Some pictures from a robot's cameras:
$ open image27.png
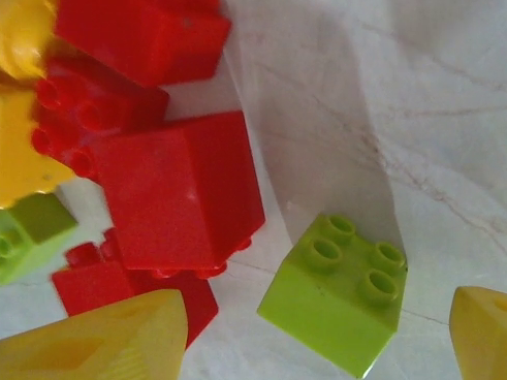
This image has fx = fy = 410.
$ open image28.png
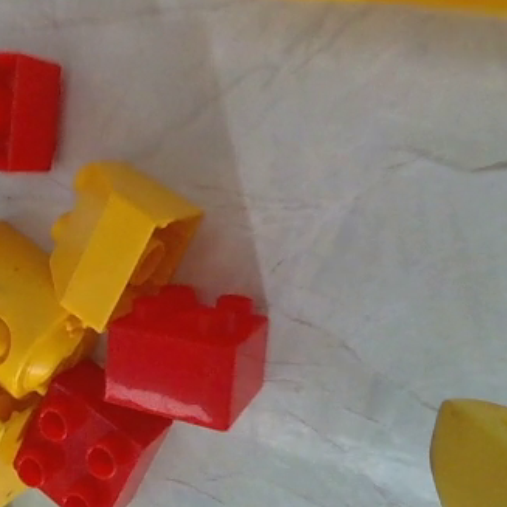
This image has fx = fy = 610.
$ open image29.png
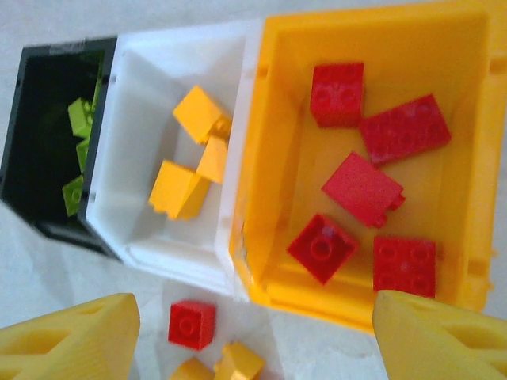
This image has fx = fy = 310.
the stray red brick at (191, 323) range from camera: 24.8 centimeters
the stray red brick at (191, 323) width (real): 3.7 centimeters
